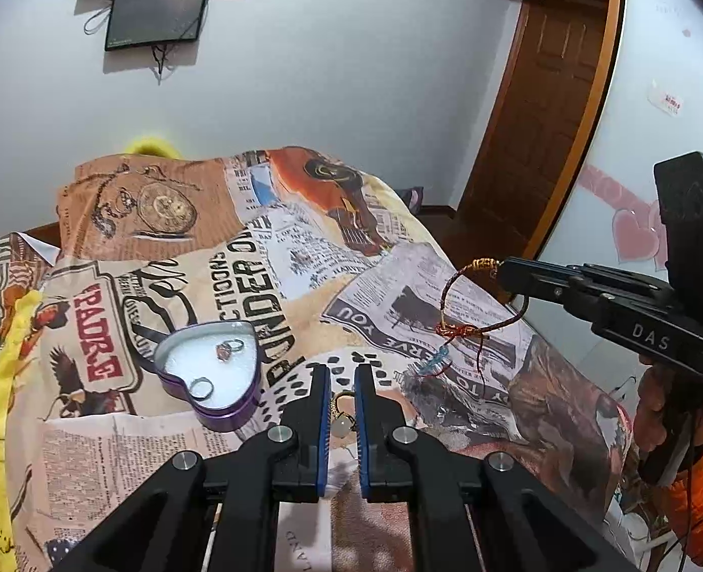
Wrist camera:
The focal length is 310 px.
Quick one: depth of the purple heart-shaped tin at <212, 369>?
Answer:
24.1 cm.
What depth would a depth sensor at the camera report for the point at <414, 151>?
Answer:
185.3 cm.
Please compute the straight-line distance between the point at <329, 157> and the point at <334, 189>.
Answer:
16.5 cm.
At which pixel can you see a door, and how far away, in centimeters?
Answer:
<546, 112>, 146.0 cm
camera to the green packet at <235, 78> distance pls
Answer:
This image doesn't seem to have a green packet in it.
